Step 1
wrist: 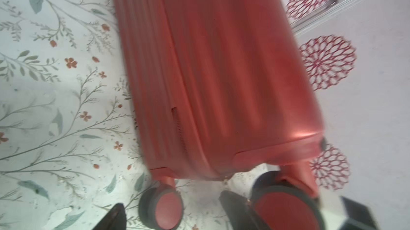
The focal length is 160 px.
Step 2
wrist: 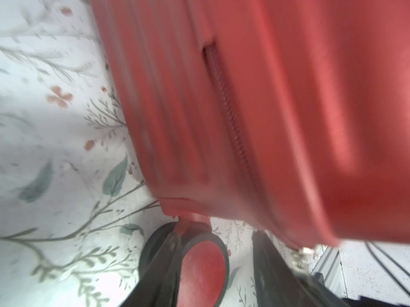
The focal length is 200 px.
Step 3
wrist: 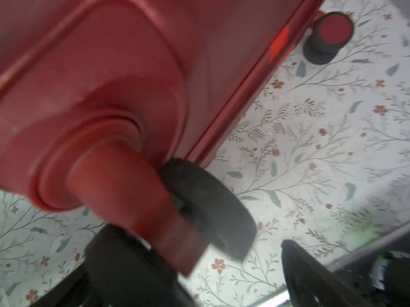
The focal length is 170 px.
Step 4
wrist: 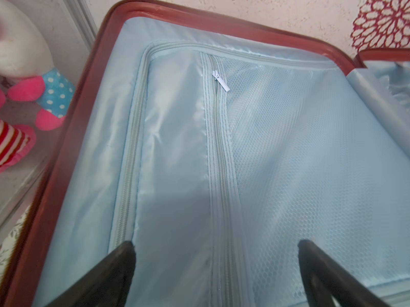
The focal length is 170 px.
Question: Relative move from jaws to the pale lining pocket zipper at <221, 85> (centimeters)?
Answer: left: 0.0; up: 6.1; forward: 16.4

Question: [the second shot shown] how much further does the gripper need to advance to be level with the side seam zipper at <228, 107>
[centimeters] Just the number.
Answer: 1.5

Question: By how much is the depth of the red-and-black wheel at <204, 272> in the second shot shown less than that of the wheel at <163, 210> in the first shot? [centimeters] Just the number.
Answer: 8.6

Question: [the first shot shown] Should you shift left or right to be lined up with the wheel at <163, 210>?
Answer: left

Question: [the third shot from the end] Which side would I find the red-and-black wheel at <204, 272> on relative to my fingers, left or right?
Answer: left

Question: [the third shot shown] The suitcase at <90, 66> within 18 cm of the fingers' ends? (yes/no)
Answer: yes

